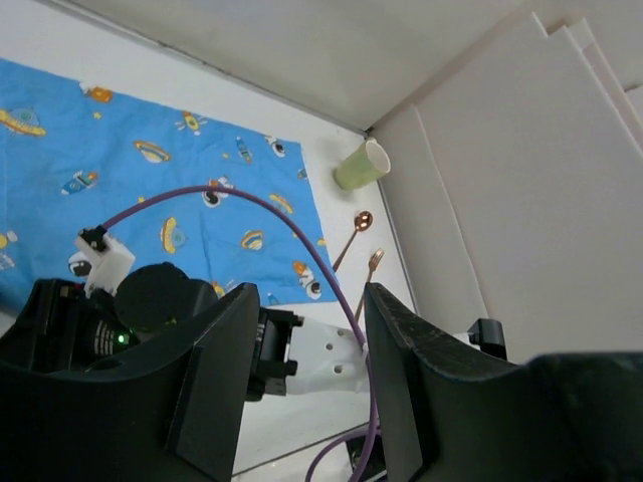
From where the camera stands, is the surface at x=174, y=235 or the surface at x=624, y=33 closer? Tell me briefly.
The surface at x=174, y=235, it seems.

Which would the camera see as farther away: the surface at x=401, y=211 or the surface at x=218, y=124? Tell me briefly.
The surface at x=401, y=211 is the farther one.

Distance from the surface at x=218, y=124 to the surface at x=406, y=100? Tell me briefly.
About 22.3 in, straight-line.

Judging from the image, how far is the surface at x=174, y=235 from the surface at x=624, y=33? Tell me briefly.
roughly 38.1 in

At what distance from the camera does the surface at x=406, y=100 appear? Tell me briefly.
Looks like 42.0 in.

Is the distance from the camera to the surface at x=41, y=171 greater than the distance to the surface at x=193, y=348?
yes

